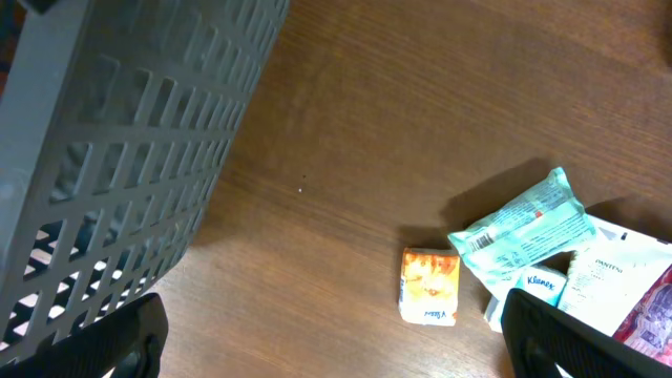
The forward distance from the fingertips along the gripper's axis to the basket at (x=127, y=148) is 10cm.
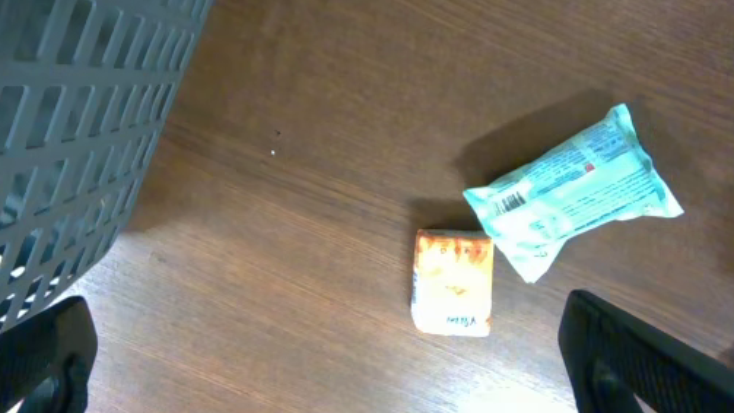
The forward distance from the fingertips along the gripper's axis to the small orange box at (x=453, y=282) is 20cm.
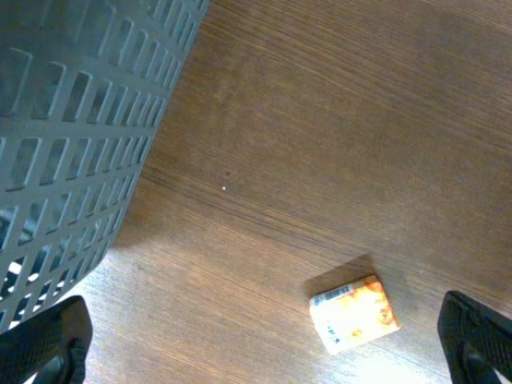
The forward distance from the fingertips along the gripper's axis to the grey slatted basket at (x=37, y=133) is 9cm.
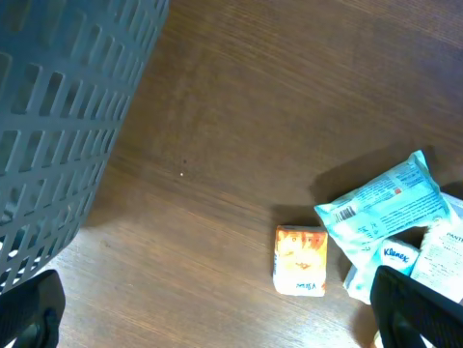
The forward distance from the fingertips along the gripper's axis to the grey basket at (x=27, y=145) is 11cm.
